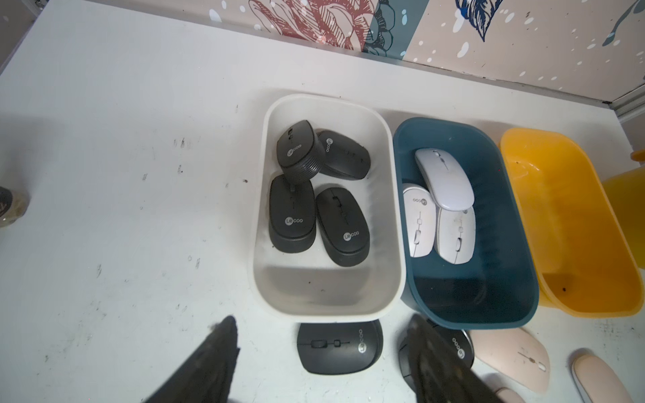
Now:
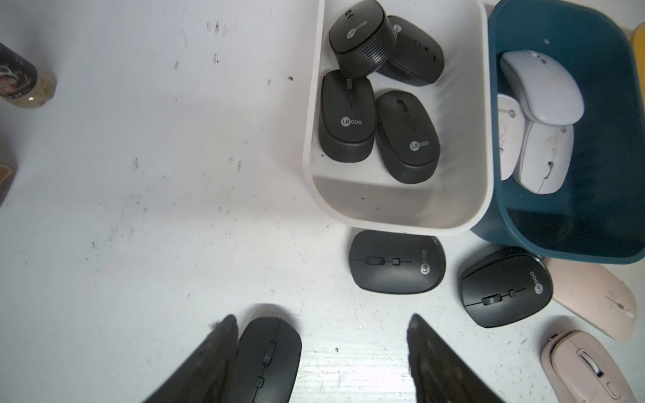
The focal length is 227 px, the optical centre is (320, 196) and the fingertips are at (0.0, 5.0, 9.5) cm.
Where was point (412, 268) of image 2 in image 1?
[351, 348]
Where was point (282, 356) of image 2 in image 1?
out of view
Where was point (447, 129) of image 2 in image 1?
[377, 216]
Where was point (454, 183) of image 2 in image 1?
[383, 264]
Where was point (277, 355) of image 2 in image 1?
out of view
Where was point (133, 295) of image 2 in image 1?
out of view
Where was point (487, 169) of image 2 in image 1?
[400, 256]
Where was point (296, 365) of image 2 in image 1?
out of view
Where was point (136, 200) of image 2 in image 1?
[96, 306]
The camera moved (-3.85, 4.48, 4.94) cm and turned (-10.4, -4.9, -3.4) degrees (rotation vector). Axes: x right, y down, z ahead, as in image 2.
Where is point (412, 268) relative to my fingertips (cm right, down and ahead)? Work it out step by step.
In image 1: (351, 348)
Lens distortion: small
Corrected for the turn = (351, 348) rotated by (10.4, 4.9, 3.4) degrees = (360, 298)
Disparity in x = 360 - 412 = -52 px
Pixels from centre = 360 - 320 = 40 px
Depth = (focal length * move right - pixels from centre * move ahead) / disparity = (227 * (-3.85) - 40 * 4.94) / (-52) = (-873.95 - 197.6) / (-52) = -1071.55 / (-52) = 20.6 cm
Right of the camera ≈ 8.3 cm
Down from the camera ≈ 6.1 cm
Offset = (right, down, depth) - fingertips = (8.3, 6.1, 20.6) - (0.0, 5.0, 9.5) = (8.3, 1.1, 11.1) cm
Would closing now pinch that exact spot? no
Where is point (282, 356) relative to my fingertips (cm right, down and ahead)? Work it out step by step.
In image 1: out of view, so can't triangulate
Estimated depth ≈ 19.2 cm
Right of the camera ≈ -3.3 cm
Down from the camera ≈ 12.7 cm
Offset = (right, down, depth) - fingertips = (-3.3, 12.7, 19.2) - (0.0, 5.0, 9.5) = (-3.3, 7.7, 9.7) cm
Would closing now pinch that exact spot? no
